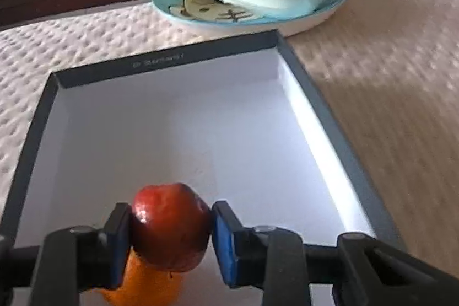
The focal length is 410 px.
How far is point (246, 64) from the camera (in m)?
0.298
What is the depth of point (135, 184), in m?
0.245
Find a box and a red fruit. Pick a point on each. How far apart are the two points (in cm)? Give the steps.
Box: pixel (231, 117), depth: about 27.9 cm
Red fruit: pixel (169, 229), depth: about 11.5 cm
Offset in the image plane: about 5.2 cm
Depth offset = 27.9 - 11.5 = 16.4 cm
Total distance = sqrt(offset in the image plane^2 + depth offset^2) = sqrt(5.2^2 + 16.4^2) = 17.2 cm
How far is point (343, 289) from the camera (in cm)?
7.7
